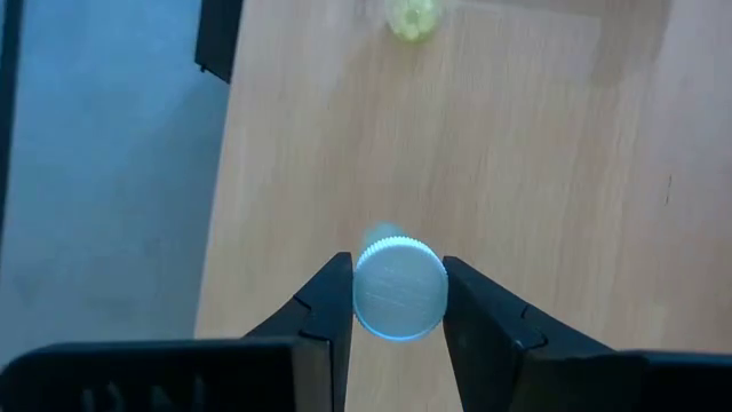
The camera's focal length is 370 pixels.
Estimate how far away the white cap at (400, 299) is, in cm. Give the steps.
Real span ≈ 2.6 cm
Edges: (400, 236), (400, 340)
Apparent span = 340 − 236 = 104 px
Distance = focal length × real span ÷ apparent span = 370 × 2.6 ÷ 104 = 9.2 cm
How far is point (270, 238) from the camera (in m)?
0.183
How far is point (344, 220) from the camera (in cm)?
18.0
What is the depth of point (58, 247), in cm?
121.6
